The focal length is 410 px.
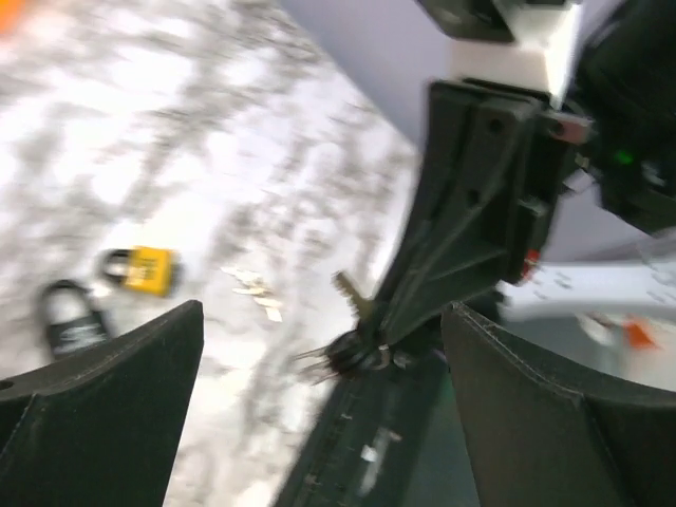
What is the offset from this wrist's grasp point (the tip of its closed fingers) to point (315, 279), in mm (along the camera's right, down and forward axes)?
(-27, 8, 385)

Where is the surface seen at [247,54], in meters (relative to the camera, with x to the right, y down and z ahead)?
(-0.130, -0.284, 0.572)

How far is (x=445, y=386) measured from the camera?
0.607 m

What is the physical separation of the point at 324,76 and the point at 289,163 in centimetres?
18.1

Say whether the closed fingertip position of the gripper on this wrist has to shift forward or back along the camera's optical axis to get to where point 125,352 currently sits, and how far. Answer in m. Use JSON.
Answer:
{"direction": "back", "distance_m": 0.052}

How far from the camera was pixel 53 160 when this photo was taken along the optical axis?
0.403m

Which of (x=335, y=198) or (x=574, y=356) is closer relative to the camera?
(x=335, y=198)

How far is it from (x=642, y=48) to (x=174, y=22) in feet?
1.714

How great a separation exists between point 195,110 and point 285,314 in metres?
0.272

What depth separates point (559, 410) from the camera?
70 mm

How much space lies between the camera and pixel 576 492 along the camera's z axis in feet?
0.226

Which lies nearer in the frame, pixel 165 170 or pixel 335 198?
pixel 165 170

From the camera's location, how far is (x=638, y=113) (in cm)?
20.9

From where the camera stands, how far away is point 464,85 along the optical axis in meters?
0.196

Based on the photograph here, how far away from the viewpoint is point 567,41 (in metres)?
0.173

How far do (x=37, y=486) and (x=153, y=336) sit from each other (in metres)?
0.044

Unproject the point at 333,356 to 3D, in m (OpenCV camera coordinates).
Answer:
(-0.004, 0.051, 0.217)

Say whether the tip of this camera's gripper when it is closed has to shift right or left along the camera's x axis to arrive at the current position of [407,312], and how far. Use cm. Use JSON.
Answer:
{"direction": "right", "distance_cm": 3.9}

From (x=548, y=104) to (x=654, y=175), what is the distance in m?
0.104

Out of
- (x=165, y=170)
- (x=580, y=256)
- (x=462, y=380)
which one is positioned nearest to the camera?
(x=462, y=380)

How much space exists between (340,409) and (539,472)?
45.1 cm

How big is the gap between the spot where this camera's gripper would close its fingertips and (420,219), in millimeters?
83

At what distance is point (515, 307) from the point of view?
47.6 cm

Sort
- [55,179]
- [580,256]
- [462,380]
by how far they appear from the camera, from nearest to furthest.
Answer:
[462,380]
[55,179]
[580,256]

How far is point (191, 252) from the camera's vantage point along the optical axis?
17.89 inches

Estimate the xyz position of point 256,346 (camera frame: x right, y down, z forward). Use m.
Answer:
(-0.096, 0.100, 0.466)
